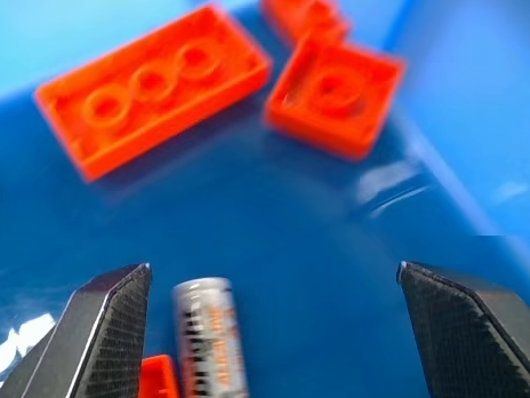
The width of the long orange toy brick at column 115, row 108 is 1.3 inches.
At full length, the long orange toy brick at column 115, row 108 measures close to 2.8 inches.
The Euclidean distance from the long orange toy brick at column 115, row 108 to the silver battery at column 209, row 349 measures 3.3 inches.
From the camera's viewpoint, the closer of the silver battery and the long orange toy brick at column 115, row 108 is the silver battery.
